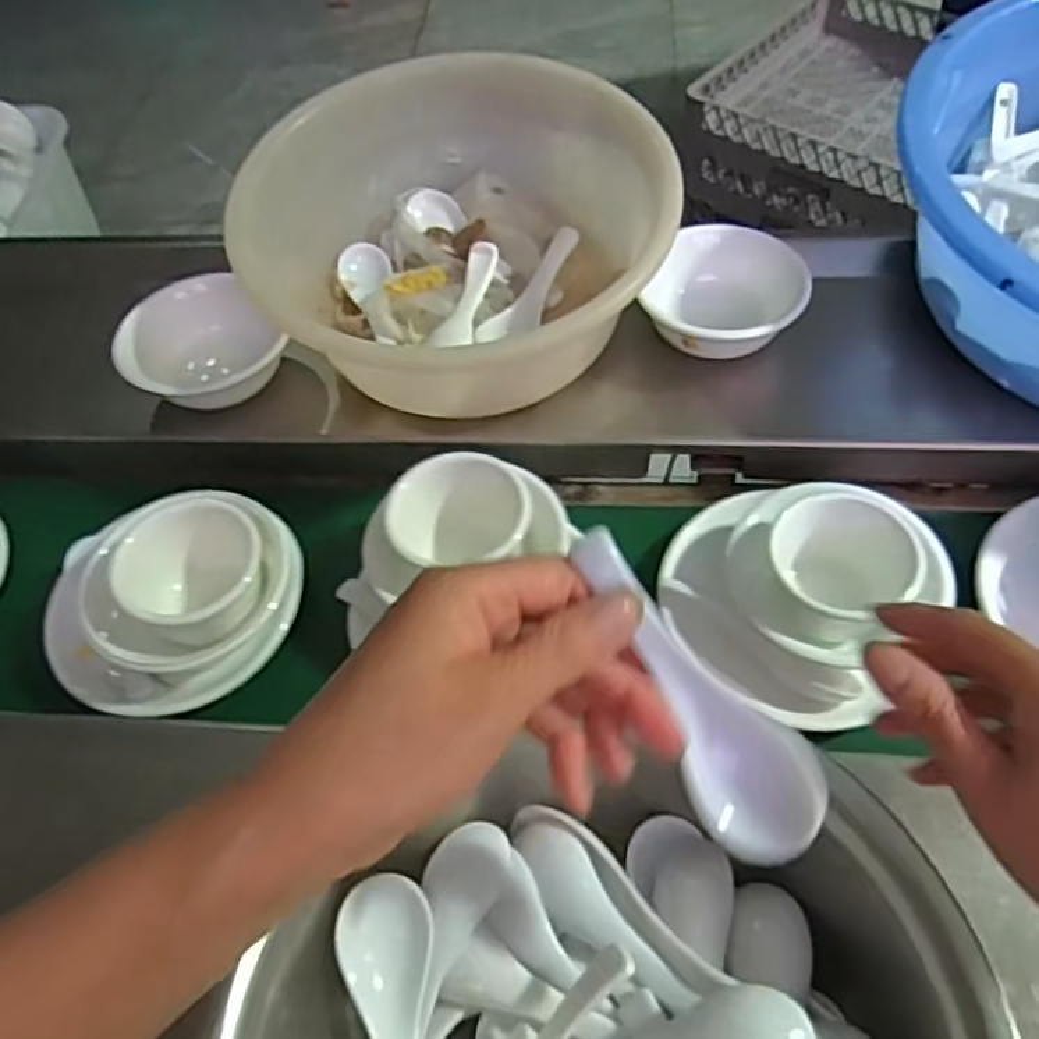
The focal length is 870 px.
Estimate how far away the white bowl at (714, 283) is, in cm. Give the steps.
Edge pixels: (638, 295), (811, 294)
True size ~ 11.4 cm
Size in pixels = sqrt((811 - 638)**2 + (295 - 294)**2) = 173 px
Depth = focal length * true size / size in pixels = 870 * 11.4 / 173 = 57.3 cm
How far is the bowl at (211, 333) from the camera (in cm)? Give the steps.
Edge pixels: (112, 341), (289, 341)
True size ~ 11.9 cm
Size in pixels = 289 - 112 = 177 px
Depth = focal length * true size / size in pixels = 870 * 11.9 / 177 = 58.5 cm
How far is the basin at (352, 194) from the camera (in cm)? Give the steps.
Edge pixels: (224, 228), (679, 228)
True size ~ 30.0 cm
Size in pixels = 679 - 224 = 455 px
Depth = focal length * true size / size in pixels = 870 * 30.0 / 455 = 57.4 cm
